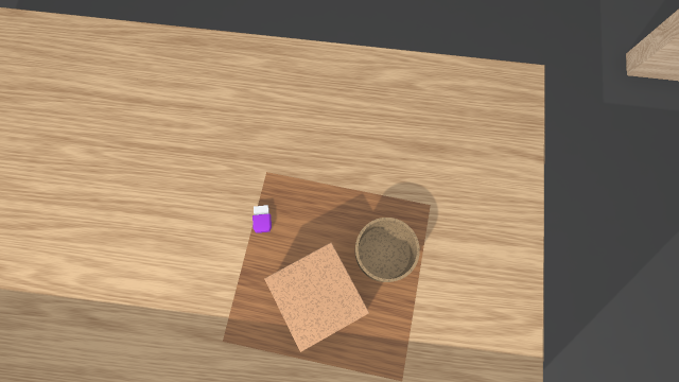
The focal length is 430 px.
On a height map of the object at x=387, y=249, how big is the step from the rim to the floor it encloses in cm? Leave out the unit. 5
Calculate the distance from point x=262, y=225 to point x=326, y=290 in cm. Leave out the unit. 15
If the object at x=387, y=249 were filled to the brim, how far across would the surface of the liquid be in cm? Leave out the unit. 9
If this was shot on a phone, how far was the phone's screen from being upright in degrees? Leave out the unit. 76
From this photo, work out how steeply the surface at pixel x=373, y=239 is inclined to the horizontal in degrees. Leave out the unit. 0
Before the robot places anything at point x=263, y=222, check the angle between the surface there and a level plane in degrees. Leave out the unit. 2
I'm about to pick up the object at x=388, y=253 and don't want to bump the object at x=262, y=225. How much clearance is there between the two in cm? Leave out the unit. 14
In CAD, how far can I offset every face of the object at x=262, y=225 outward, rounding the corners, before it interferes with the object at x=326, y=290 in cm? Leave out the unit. 7
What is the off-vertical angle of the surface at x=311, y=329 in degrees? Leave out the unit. 90
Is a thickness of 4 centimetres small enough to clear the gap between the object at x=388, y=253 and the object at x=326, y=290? No
